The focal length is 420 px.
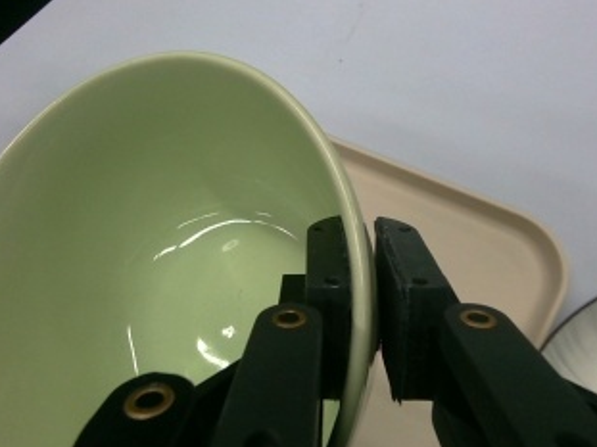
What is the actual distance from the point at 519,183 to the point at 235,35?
0.859ft

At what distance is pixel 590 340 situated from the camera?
162 mm

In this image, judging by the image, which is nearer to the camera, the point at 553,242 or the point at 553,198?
the point at 553,242

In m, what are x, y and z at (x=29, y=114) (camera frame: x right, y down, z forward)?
(-0.239, -0.098, 0.386)

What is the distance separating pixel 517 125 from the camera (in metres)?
0.241

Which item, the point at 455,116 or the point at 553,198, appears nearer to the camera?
the point at 553,198

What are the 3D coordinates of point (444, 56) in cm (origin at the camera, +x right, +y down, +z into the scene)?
(10.1, -11.6, 28.3)

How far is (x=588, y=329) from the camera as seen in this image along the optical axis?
0.528 ft

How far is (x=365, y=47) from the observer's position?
30.9 centimetres

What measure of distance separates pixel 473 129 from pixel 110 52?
0.336m

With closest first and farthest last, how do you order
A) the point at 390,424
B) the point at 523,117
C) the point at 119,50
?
the point at 390,424 < the point at 523,117 < the point at 119,50

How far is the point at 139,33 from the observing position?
40.2 centimetres

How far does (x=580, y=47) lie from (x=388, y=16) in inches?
5.36

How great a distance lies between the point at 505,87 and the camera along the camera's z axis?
10.09 inches

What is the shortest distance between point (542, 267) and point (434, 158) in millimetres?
87

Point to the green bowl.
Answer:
[148, 256]

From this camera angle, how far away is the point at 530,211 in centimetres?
21.4

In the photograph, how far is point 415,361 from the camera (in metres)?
0.072
